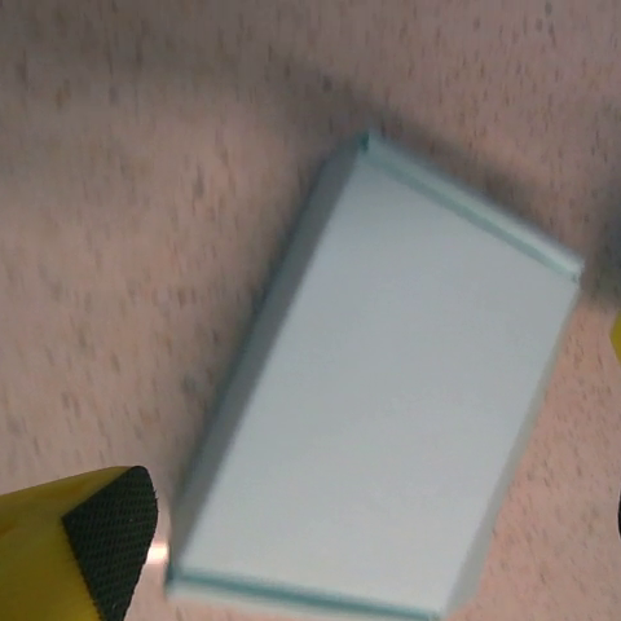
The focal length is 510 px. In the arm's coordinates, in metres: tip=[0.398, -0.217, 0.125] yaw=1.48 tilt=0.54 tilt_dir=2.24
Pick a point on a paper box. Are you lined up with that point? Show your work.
Paper box: at (393, 388)
Where the gripper would land: (294, 392)
Offset right in the picture ≈ 0.034 m
Offset up in the picture ≈ -0.002 m
Picture right, in the arm's axes = (cos(yaw), sin(yaw)) = (cos(1.48), sin(1.48)) = (0.091, 0.996)
Picture up, in the arm's axes = (-sin(yaw), cos(yaw)) = (-0.996, 0.091)
Move = offset right · picture right + offset up · picture up = 0.034 · (0.091, 0.996) + (-0.002) · (-0.996, 0.091) = (0.005, 0.034) m
New position = tip + move = (0.398, -0.217) + (0.005, 0.034) = (0.403, -0.183) m
Distance to move = √(0.005² + 0.034²) = 0.034 m
Lined up (within 0.02 m)? 0.034 ≥ 0.02, so no
